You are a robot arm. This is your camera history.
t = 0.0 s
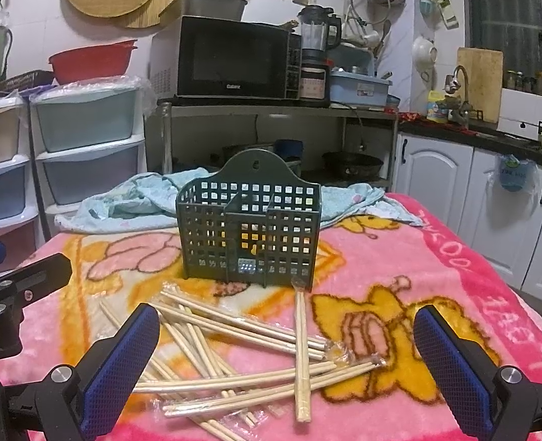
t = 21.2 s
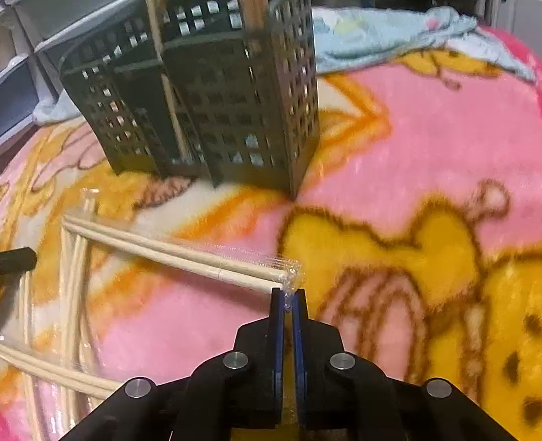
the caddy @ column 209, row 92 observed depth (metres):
0.157
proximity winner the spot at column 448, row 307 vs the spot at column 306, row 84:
spot at column 448, row 307
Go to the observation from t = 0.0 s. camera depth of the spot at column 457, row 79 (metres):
1.337
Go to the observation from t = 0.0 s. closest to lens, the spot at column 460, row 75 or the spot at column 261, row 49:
spot at column 261, row 49
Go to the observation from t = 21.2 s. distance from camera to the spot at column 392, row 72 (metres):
0.286
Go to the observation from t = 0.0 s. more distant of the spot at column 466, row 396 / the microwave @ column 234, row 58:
microwave @ column 234, row 58
